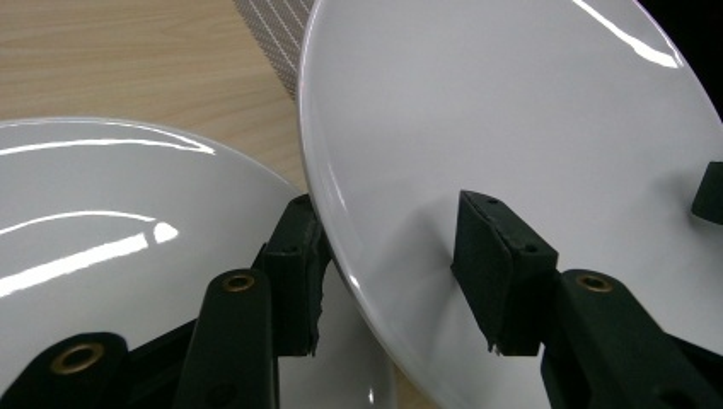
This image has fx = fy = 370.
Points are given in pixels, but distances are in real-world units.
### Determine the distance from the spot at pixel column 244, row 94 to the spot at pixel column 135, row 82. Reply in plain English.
Best guess: 5.4 centimeters.

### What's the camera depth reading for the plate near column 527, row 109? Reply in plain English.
It's roughly 13.7 centimeters from the lens.

